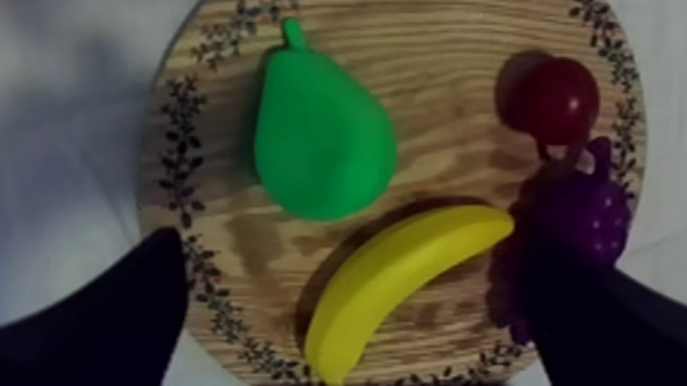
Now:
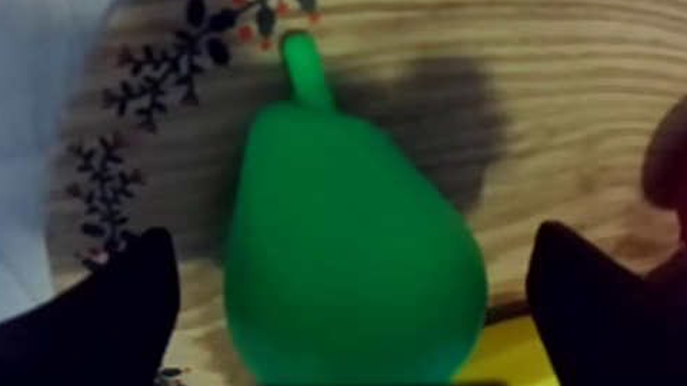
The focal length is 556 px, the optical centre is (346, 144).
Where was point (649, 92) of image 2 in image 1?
[487, 51]
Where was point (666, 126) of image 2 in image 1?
[505, 74]
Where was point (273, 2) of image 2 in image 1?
[278, 3]
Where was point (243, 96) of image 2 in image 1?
[263, 52]
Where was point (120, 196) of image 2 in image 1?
[192, 112]
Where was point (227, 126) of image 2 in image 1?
[254, 69]
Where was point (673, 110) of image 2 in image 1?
[507, 63]
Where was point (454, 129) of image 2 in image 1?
[373, 73]
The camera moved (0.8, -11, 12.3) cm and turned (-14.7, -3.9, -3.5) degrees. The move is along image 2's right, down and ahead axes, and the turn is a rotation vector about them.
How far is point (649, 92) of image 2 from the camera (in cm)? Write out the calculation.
In image 1: (487, 51)
Lens distortion: too large to triangulate
Estimated depth: about 16.6 cm
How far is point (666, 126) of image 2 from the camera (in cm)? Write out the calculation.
In image 1: (505, 74)
Lens distortion: too large to triangulate
Estimated depth: about 17.4 cm
